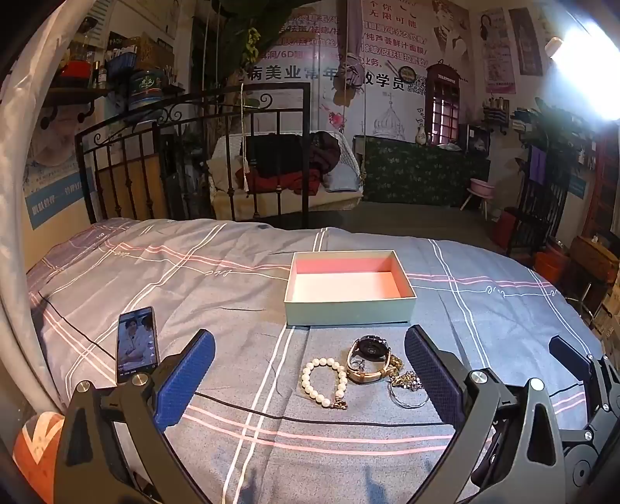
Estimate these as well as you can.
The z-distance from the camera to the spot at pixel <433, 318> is 14.3 in.
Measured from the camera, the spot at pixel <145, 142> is 33.3 in away.
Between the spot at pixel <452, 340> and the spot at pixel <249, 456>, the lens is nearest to the spot at pixel <249, 456>.
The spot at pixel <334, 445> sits 7.3 in from the camera.
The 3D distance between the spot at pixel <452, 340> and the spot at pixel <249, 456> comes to 12.8 in.
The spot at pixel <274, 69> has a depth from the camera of 80.1 in.
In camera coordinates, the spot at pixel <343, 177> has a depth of 65.7 in.
